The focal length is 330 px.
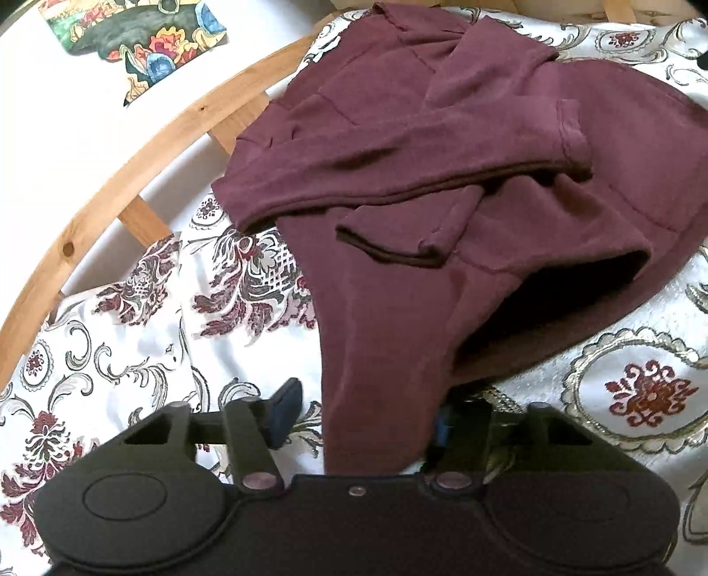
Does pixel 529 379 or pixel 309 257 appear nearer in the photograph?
pixel 529 379

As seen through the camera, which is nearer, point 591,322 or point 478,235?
point 591,322

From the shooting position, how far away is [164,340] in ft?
0.937

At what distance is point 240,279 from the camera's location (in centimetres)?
26.6

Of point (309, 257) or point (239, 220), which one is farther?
point (239, 220)

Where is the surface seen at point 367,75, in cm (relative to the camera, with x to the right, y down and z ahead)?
(1.0, -27.0, 32.2)

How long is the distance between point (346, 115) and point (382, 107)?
0.041m

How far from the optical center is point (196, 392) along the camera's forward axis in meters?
0.211

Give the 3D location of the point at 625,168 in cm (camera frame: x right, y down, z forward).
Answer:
(17.6, -9.1, 15.1)

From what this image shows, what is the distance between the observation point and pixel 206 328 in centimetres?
24.0

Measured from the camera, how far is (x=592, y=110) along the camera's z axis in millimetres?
177

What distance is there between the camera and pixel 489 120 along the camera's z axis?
215mm

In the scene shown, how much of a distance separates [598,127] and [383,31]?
329mm

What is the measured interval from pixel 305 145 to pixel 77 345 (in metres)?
0.355

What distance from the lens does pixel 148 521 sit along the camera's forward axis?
0.041 meters

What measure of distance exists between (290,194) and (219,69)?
1.373 feet

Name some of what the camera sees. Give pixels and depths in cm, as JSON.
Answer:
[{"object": "maroon sweater", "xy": [443, 177], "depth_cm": 21.2}]

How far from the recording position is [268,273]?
0.260 meters
